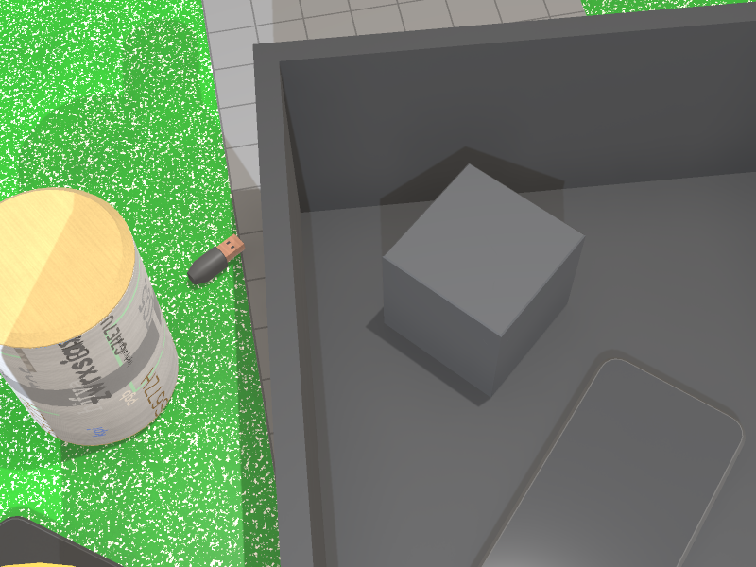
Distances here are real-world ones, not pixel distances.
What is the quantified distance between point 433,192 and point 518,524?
17.8cm

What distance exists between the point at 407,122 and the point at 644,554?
0.219 metres

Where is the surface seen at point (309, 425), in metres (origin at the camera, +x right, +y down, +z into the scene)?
(-0.027, 0.056, 0.445)

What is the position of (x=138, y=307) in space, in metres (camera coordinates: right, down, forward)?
(-0.098, 0.010, 0.459)

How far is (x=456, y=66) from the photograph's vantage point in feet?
1.612

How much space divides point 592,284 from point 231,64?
23.8cm

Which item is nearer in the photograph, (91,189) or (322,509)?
(322,509)

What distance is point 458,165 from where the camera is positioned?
1.825 ft

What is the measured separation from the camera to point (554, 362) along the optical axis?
1.753 feet

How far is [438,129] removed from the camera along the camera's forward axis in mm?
529

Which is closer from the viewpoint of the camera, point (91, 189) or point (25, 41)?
point (91, 189)

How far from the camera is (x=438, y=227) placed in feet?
1.633

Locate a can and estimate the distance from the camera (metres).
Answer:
[80, 318], 0.431 metres

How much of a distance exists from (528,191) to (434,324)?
0.370 ft

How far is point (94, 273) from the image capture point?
1.444 feet

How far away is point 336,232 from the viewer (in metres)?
0.572

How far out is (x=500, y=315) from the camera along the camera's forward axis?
47.5cm

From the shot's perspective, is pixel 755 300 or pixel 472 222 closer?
pixel 472 222
